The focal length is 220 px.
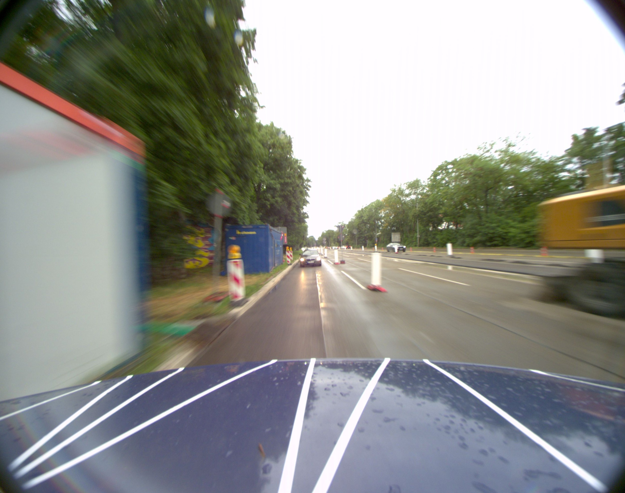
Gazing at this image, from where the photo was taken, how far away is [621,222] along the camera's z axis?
3844mm

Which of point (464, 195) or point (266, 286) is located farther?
point (464, 195)

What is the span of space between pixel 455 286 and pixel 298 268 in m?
11.8

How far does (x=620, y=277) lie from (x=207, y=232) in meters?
19.1

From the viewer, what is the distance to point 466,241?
35373 millimetres

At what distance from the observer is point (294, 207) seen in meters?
38.4

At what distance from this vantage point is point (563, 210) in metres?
4.65

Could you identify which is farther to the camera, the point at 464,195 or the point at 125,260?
the point at 464,195

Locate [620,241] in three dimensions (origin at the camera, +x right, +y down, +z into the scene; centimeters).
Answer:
(536, -13, 384)

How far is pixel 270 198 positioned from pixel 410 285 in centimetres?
2250

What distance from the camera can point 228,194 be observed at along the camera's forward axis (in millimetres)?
8038

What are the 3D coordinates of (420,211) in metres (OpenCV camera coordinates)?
(21.07, -7.40, 43.19)

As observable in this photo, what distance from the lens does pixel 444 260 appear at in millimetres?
18303

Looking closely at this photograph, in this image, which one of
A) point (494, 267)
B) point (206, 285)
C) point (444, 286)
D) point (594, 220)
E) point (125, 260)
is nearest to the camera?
point (125, 260)

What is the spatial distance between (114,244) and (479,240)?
39.2 meters

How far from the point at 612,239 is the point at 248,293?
8683 mm

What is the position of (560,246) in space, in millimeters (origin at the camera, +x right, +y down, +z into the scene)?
(5336, -52, 4753)

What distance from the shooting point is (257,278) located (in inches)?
466

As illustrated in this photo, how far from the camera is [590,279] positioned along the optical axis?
4.16m

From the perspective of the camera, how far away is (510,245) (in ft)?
89.4

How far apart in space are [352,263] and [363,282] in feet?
33.3

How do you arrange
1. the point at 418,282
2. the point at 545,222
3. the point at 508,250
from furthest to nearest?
the point at 508,250 → the point at 418,282 → the point at 545,222

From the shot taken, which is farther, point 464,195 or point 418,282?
point 464,195
